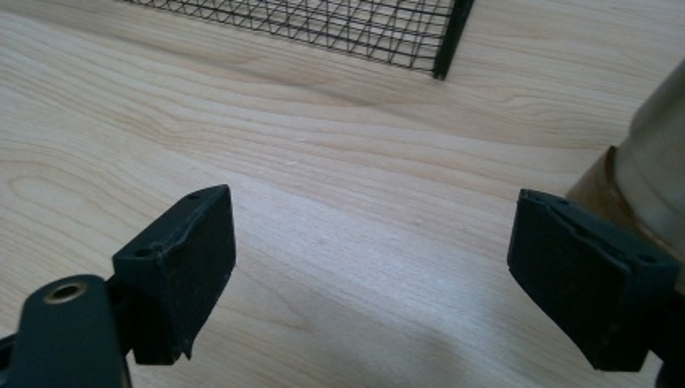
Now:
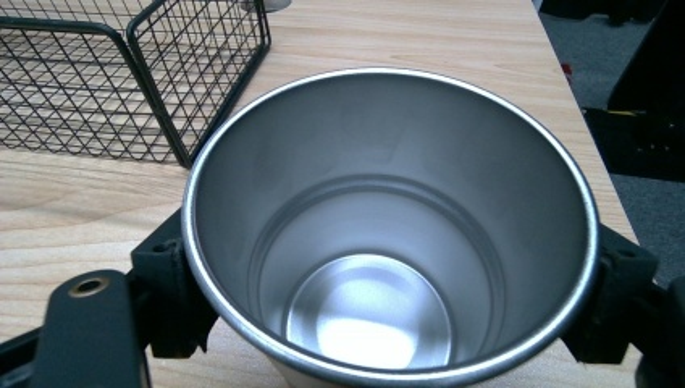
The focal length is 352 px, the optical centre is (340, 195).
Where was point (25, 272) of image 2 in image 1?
[317, 136]
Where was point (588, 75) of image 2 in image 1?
out of view
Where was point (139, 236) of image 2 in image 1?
[408, 126]
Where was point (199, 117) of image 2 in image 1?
[430, 34]
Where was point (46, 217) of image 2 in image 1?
[318, 96]
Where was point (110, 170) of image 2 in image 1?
[362, 67]
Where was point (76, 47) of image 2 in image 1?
out of view
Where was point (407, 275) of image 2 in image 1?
out of view
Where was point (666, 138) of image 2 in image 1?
out of view
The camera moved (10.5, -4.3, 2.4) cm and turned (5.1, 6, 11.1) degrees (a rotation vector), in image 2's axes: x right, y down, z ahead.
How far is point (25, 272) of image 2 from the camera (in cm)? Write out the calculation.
In image 1: (317, 136)
Lens distortion: small
Without the rotation = (317, 136) rotated by (-5.1, -6, -11.1) degrees = (272, 176)
Parallax in x = 272 - 25 = 247 px
Pixels from centre = 272 - 340 = -68 px
Depth = (focal length · move right - pixels from centre · move ahead) / parallax = (352 · 10.5 - (-68) · 2.4) / 247 = (3696 - (-163.2)) / 247 = 3859.2 / 247 = 15.6 cm
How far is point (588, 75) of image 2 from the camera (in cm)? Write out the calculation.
In image 1: out of view, so can't triangulate
Depth ≈ 134.4 cm
